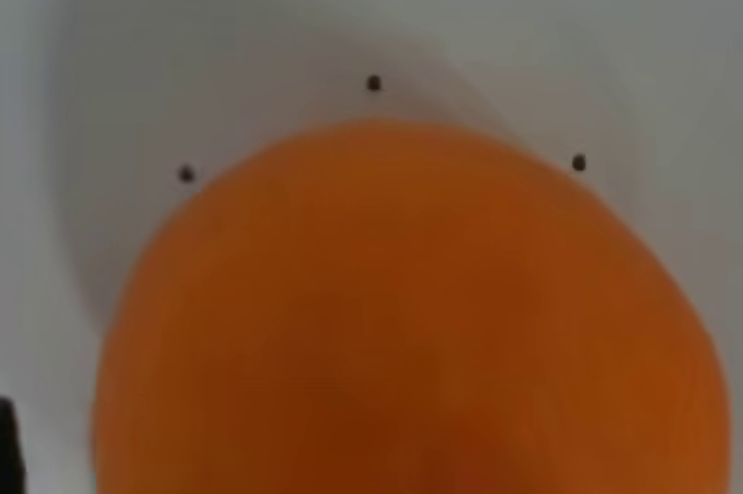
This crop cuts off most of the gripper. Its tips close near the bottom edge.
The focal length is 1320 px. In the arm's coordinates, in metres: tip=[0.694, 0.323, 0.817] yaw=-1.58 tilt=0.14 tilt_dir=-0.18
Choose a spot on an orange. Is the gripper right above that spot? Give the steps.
Orange: at (411, 414)
Spot straight below the gripper: (413, 389)
Error right in the picture ≈ 0.000 m
Error up in the picture ≈ -0.003 m
Picture right, in the arm's axes = (cos(yaw), sin(yaw)) = (cos(-1.58), sin(-1.58)) = (-0.009, -1.000)
Picture up, in the arm's axes = (-sin(yaw), cos(yaw)) = (1.000, -0.009)
Move = error right · picture right + error up · picture up = 0.000 · (-0.009, -1.000) + (-0.003) · (1.000, -0.009) = (-0.003, 0.000) m
Target = tip + move = (0.694, 0.323) + (-0.003, 0.000) = (0.691, 0.323) m
Distance to move = √((-0.003)² + 0.000²) = 0.003 m
Lined up (within 0.02 m)? 0.003 < 0.02, so yes
